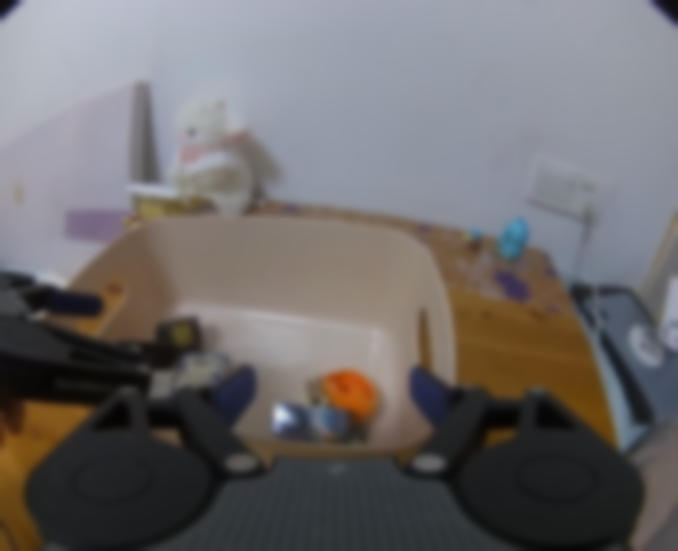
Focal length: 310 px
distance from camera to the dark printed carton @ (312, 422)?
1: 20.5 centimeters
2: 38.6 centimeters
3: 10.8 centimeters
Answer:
1: 20.5 centimeters
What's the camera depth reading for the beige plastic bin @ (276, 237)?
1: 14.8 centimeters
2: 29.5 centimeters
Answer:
2: 29.5 centimeters
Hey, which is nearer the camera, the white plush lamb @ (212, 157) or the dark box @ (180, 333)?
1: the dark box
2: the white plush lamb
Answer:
1: the dark box
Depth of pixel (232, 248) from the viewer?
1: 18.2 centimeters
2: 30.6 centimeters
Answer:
2: 30.6 centimeters
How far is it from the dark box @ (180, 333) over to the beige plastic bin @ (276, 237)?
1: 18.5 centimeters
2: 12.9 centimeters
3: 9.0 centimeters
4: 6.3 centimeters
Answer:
2: 12.9 centimeters
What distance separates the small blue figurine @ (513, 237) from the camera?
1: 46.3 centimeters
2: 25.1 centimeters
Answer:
1: 46.3 centimeters
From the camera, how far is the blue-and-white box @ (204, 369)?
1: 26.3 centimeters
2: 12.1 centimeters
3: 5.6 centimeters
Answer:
1: 26.3 centimeters
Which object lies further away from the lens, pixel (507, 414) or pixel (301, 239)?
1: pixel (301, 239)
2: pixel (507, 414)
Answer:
1: pixel (301, 239)
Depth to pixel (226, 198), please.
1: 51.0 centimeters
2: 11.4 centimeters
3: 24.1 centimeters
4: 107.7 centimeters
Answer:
1: 51.0 centimeters
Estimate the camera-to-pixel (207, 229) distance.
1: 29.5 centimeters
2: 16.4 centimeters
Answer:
1: 29.5 centimeters
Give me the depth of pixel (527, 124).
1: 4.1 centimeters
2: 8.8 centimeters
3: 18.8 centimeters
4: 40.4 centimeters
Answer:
4: 40.4 centimeters
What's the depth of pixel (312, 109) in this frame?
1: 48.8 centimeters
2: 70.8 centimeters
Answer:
1: 48.8 centimeters
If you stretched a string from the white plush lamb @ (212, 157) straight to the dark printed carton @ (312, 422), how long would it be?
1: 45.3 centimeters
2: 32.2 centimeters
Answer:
1: 45.3 centimeters
